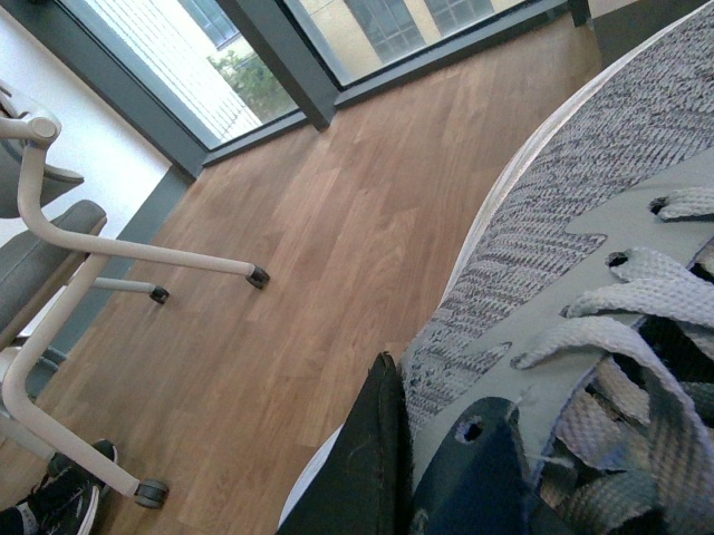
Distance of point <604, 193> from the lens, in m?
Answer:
0.091 m
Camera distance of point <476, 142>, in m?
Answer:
0.965 m
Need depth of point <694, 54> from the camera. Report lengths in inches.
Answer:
4.1 in
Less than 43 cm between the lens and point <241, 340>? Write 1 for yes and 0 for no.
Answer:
0
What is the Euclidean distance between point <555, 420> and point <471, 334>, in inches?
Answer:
0.9 in
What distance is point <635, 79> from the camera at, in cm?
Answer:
11.2 cm
